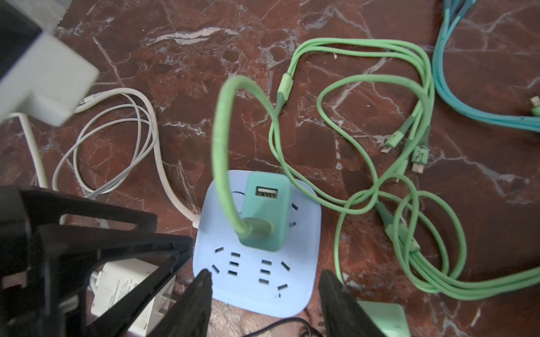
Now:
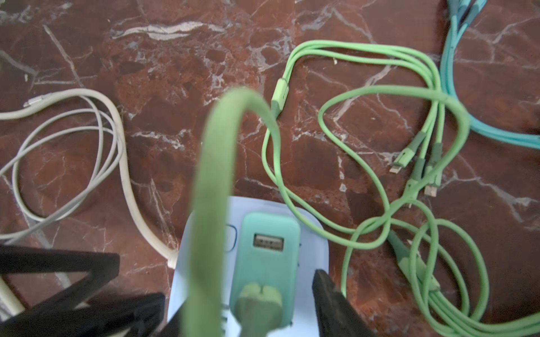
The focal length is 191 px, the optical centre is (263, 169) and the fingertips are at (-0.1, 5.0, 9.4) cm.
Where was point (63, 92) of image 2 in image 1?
[109, 91]
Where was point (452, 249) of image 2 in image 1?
[436, 220]
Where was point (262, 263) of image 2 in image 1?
[261, 205]
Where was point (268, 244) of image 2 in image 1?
[266, 194]
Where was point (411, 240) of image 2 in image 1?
[396, 209]
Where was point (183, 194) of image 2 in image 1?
[204, 172]
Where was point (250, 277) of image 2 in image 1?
[252, 213]
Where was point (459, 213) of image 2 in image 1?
[444, 188]
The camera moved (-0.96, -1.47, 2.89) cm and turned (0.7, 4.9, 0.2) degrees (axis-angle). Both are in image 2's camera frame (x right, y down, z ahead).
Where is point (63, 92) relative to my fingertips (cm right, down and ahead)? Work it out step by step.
Same point in image 1: (109, 91)
Lens distortion: small
Without the rotation = (109, 91) rotated by (-0.7, -4.9, -0.2) degrees = (81, 88)
Disparity in x = 81 - 63 = 18 px
Pixels from centre = 81 - 263 = -182 px
Depth = (focal length · move right - pixels from centre · move ahead) / disparity = (191 · (-0.96) - (-182) · 2.89) / 18 = (-183.36 - (-525.98)) / 18 = 342.62 / 18 = 19.0 cm
Right of the camera ≈ -20.0 cm
Down from the camera ≈ -7.3 cm
Offset = (right, down, depth) - fingertips = (-20.0, -7.3, 19.0) - (-0.1, 5.0, 9.4) = (-19.9, -12.3, 9.6) cm
Between the fingers? no
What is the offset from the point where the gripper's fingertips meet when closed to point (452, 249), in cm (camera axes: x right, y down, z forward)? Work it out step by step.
Same point in image 1: (436, 220)
Lens distortion: small
Without the rotation = (436, 220) rotated by (-0.7, -4.9, -0.2) degrees = (409, 218)
Disparity in x = 409 - 452 = -43 px
Pixels from centre = 409 - 263 = 146 px
Depth = (focal length · move right - pixels from centre · move ahead) / disparity = (191 · (-0.96) - 146 · 2.89) / (-43) = (-183.36 - 421.94) / (-43) = -605.3 / (-43) = 14.1 cm
Right of the camera ≈ 14.1 cm
Down from the camera ≈ 5.6 cm
Offset = (right, down, depth) - fingertips = (14.1, 5.6, 14.1) - (-0.1, 5.0, 9.4) = (14.2, 0.6, 4.7) cm
Between the fingers? no
